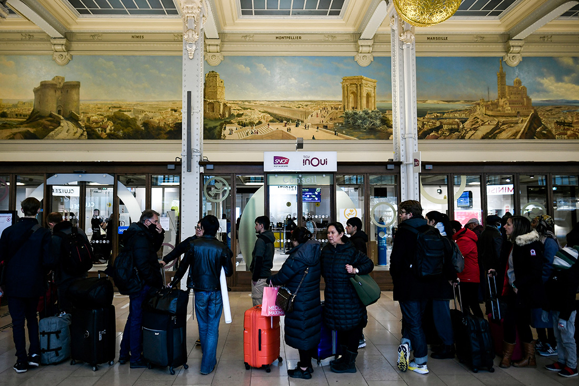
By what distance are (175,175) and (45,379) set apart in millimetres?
5589

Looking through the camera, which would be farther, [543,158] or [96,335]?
[543,158]

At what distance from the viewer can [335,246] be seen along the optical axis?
4422 mm

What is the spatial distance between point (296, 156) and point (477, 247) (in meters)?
4.43

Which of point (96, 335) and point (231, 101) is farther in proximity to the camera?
point (231, 101)

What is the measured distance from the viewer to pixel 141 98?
40.5 ft

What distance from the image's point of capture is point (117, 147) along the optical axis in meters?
12.3

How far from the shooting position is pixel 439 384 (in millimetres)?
4176

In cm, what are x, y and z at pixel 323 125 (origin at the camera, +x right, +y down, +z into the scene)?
(113, -222, 1258)

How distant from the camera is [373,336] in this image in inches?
230

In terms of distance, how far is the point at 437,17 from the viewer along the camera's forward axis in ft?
18.9

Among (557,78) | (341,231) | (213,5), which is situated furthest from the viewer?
(557,78)

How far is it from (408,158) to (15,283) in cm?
776

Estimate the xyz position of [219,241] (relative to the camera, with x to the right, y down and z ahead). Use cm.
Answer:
(-86, 59, 470)

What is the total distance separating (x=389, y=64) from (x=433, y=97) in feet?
5.93

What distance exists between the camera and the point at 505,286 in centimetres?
480

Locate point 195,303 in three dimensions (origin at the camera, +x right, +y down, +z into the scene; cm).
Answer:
(-110, 130, 450)

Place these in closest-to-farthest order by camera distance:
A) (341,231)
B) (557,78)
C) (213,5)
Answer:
(341,231), (213,5), (557,78)

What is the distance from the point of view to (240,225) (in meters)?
9.36

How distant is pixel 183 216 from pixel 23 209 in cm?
408

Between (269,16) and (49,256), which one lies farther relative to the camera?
(269,16)

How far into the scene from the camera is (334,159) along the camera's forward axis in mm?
8953

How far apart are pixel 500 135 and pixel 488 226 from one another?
7.89 m
